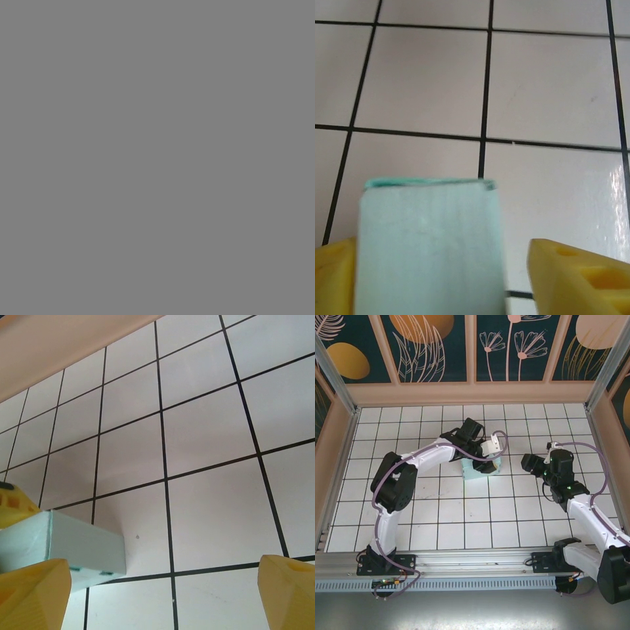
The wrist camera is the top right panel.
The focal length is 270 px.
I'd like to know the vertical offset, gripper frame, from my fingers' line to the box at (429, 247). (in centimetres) up 1.2
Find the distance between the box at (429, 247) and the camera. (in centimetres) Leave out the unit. 8.0
